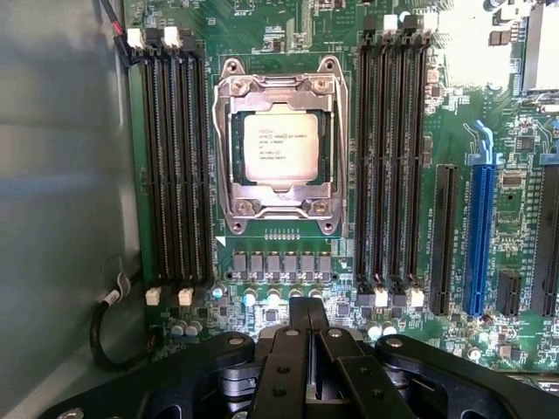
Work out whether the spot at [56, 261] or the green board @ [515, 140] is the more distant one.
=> the green board @ [515, 140]
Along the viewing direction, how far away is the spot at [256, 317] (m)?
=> 0.222 metres
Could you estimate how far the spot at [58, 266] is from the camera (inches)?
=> 6.1 inches
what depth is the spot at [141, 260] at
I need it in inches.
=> 8.8 inches
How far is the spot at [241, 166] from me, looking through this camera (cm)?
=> 20.5 centimetres
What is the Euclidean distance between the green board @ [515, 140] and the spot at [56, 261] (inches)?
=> 9.8 inches
